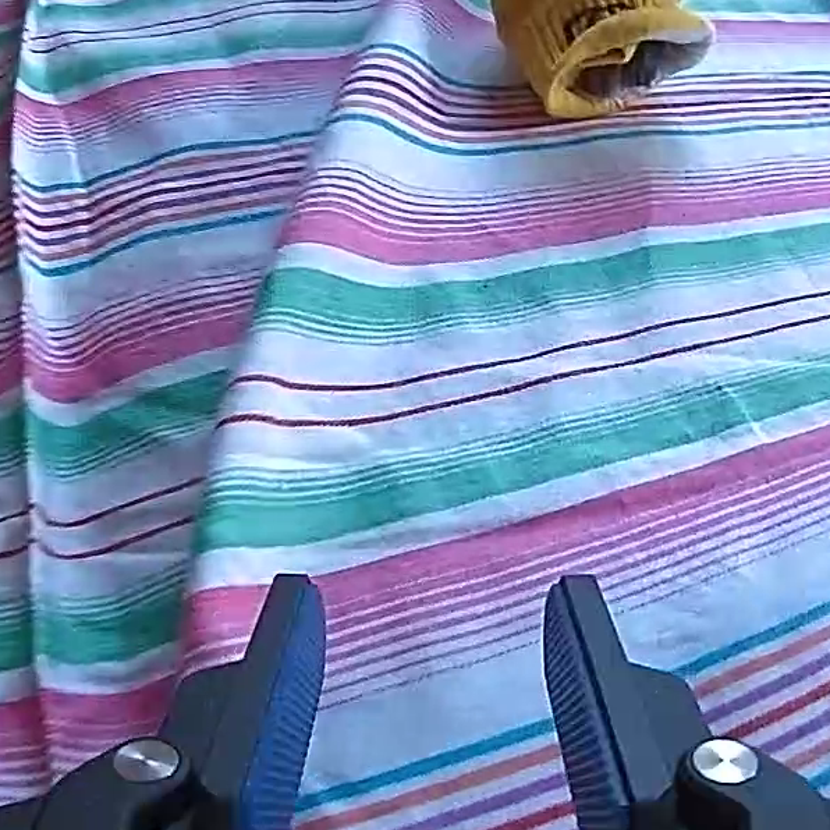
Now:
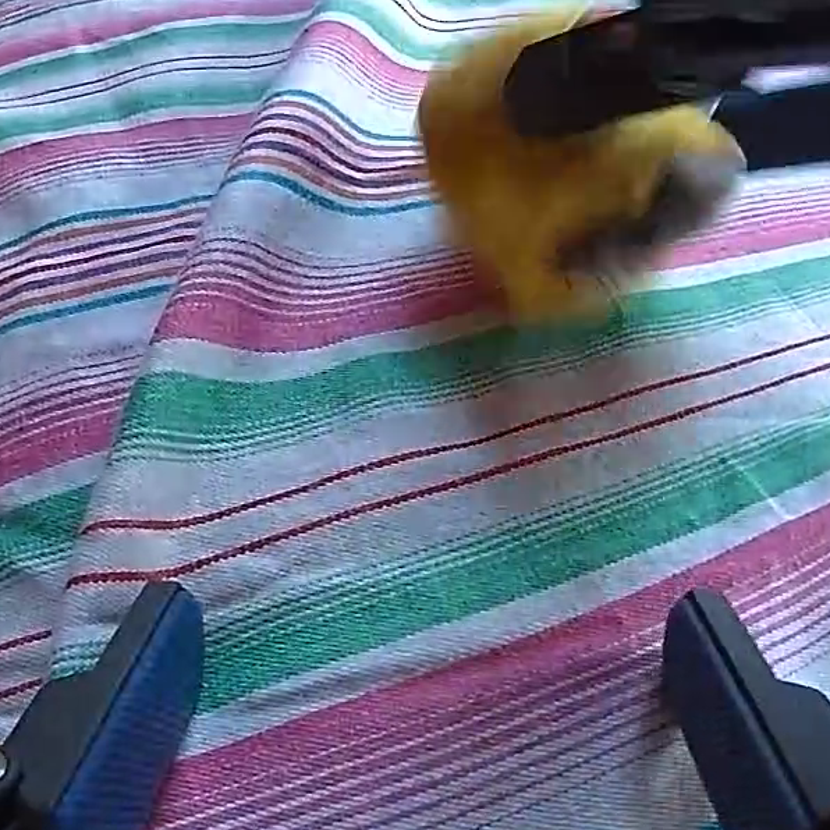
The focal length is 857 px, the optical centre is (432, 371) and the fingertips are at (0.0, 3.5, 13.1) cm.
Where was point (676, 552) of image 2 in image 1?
[673, 457]
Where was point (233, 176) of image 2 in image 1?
[335, 116]
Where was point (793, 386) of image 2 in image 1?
[784, 333]
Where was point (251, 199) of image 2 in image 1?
[352, 135]
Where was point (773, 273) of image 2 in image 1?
[781, 234]
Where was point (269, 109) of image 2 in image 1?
[364, 59]
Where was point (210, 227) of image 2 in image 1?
[317, 157]
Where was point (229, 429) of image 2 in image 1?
[335, 330]
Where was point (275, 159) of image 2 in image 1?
[371, 103]
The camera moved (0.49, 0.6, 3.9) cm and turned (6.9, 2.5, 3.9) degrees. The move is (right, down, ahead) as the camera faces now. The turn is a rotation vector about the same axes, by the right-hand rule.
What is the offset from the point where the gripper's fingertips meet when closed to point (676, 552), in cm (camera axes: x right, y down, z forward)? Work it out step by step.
In image 1: (673, 457)
Lens distortion: small
Corrected for the turn = (673, 457) rotated by (-6.9, -2.5, -3.9) degrees = (646, 546)
Shift in x = 646 - 676 = -30 px
Pixels from centre = 646 - 432 = 214 px
Depth = (focal length * move right - pixels from centre * move ahead) / shift = (857 * 0.49 - 214 * 3.9) / (-30) = (419.93 - 834.6) / (-30) = -414.67 / (-30) = 13.8 cm
Right of the camera ~ 4.1 cm
Down from the camera ~ 3.1 cm
Offset = (right, down, depth) - fingertips = (4.1, 3.1, 13.8) - (0.0, 3.5, 13.1) = (4.1, -0.4, 0.7) cm
Between the fingers? maybe
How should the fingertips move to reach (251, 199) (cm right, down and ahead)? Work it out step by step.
In image 1: (352, 135)
Lens distortion: small
Corrected for the turn = (352, 135) rotated by (-6.9, -2.5, -3.9) degrees = (304, 249)
Shift in x = 304 - 251 = 53 px
Pixels from centre = 304 - 432 = -128 px
Depth = (focal length * move right - pixels from centre * move ahead) / shift = (857 * 0.49 - (-128) * 3.9) / 53 = (419.93 - (-499.2)) / 53 = 919.13 / 53 = 17.3 cm
Right of the camera ~ -3.8 cm
Down from the camera ~ -3.6 cm
Offset = (right, down, depth) - fingertips = (-3.8, -3.6, 17.3) - (0.0, 3.5, 13.1) = (-3.8, -7.1, 4.2) cm
Between the fingers? no
